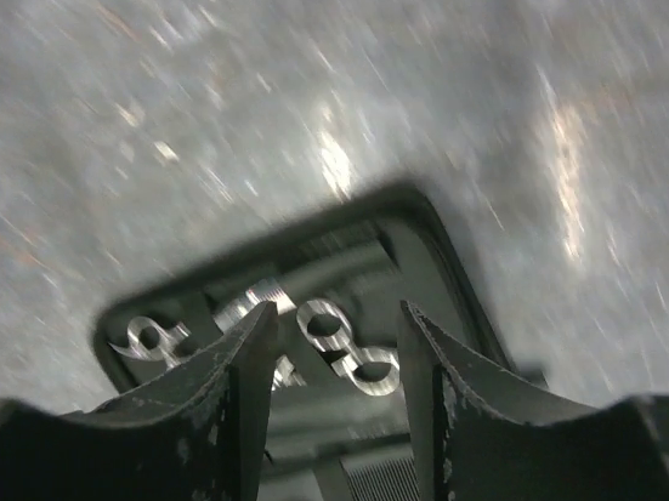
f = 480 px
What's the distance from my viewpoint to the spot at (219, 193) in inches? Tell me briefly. The spot at (219, 193) appears at a camera distance of 9.0 inches.
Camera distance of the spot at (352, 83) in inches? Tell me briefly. Along the camera's viewing axis, the spot at (352, 83) is 7.5 inches out.
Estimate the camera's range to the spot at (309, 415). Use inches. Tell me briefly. The z-distance from the camera to the spot at (309, 415) is 10.0 inches.
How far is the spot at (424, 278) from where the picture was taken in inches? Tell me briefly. The distance from the camera to the spot at (424, 278) is 7.8 inches.
